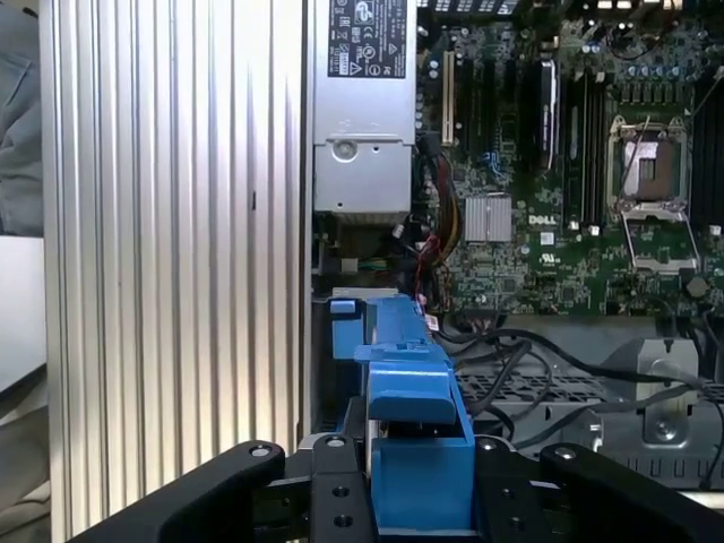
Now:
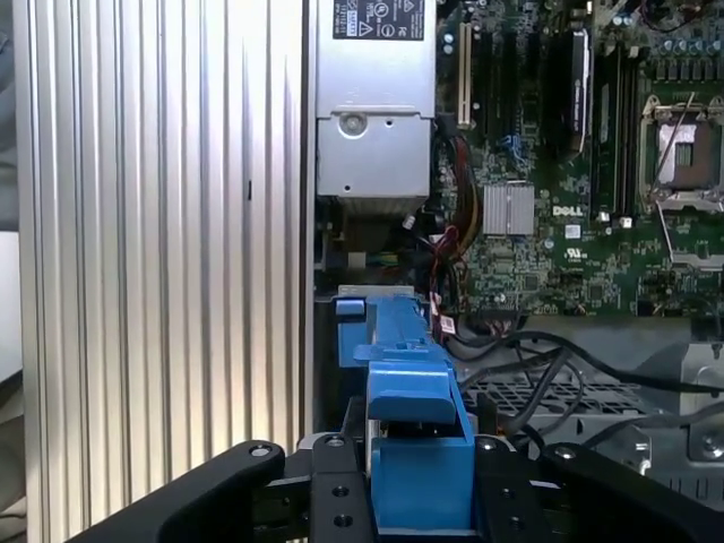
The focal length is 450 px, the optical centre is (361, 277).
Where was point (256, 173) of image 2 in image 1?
[260, 186]
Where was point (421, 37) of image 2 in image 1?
[403, 76]
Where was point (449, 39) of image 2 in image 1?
[435, 64]
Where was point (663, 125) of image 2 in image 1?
[628, 142]
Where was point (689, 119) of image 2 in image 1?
[651, 137]
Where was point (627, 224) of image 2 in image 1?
[595, 232]
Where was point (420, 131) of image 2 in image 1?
[402, 156]
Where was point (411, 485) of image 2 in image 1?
moved
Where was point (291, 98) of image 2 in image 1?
[291, 117]
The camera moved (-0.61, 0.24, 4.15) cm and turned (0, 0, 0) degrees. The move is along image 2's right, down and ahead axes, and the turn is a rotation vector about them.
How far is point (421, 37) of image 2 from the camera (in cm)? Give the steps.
Same point in image 1: (403, 76)
Lens distortion: small
Corrected for the turn = (403, 76) rotated by (0, 0, 0) degrees = (403, 76)
Shift in y = 76 - 37 = 39 px
Pixels from centre = 76 - 277 = -201 px
Depth = (focal length · move down - pixels from centre · move ahead) / shift = (450 · 0.24 - (-201) · 4.15) / 39 = (108 - (-834.15)) / 39 = 942.15 / 39 = 24.2 cm
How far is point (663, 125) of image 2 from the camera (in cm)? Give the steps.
Same point in image 1: (628, 142)
Lens distortion: small
Corrected for the turn = (628, 142) rotated by (0, 0, 0) degrees = (628, 142)
Shift in x = 628 - 663 = -35 px
Pixels from centre = 628 - 361 = 267 px
Depth = (focal length · move right - pixels from centre · move ahead) / shift = (450 · (-0.61) - 267 · 4.15) / (-35) = (-274.5 - 1108.05) / (-35) = -1382.55 / (-35) = 39.5 cm
